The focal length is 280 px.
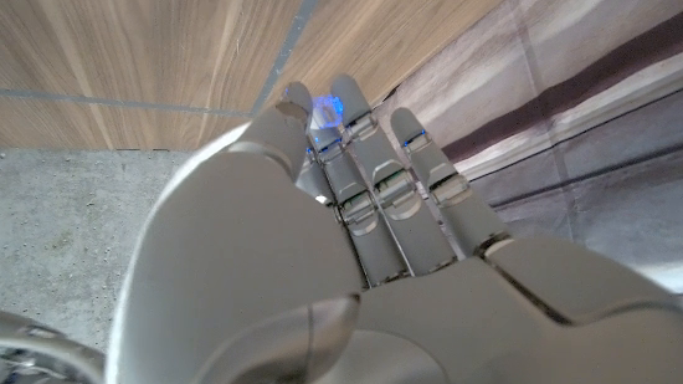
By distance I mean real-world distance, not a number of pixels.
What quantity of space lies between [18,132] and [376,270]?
2.422 ft

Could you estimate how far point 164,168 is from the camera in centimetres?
71.2

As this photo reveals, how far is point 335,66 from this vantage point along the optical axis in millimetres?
498

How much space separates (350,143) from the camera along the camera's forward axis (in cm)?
13.3

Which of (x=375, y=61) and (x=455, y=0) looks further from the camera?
(x=375, y=61)

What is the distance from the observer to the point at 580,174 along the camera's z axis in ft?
1.056

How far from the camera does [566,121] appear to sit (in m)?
0.339

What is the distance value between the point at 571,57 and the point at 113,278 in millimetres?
888

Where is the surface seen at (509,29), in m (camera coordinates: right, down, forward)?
(0.241, -0.212, 0.405)

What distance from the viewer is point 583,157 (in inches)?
12.65

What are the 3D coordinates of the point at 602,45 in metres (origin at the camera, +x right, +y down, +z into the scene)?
(0.294, -0.150, 0.315)

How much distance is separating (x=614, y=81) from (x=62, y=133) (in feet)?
2.852

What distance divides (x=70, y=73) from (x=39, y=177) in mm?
322

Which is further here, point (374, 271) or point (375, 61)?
point (375, 61)

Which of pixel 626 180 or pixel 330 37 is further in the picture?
pixel 330 37

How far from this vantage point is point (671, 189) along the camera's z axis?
25.4 cm

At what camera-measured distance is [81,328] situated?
1.850 feet

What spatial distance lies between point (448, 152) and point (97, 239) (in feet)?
2.464

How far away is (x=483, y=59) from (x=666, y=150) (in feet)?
0.821

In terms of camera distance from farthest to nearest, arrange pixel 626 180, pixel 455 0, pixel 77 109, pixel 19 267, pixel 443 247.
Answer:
pixel 19 267 > pixel 77 109 > pixel 455 0 > pixel 626 180 > pixel 443 247

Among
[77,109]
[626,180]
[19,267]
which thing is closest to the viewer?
[626,180]

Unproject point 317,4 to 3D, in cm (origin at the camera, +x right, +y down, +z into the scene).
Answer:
(-3.0, -21.7, 36.6)

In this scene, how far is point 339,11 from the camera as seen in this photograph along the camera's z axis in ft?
1.260
